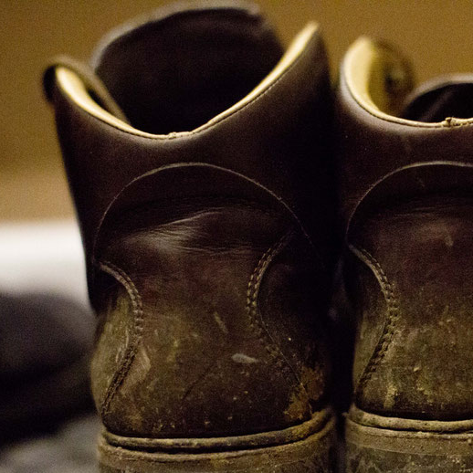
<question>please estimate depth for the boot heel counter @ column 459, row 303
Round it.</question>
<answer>36 cm</answer>
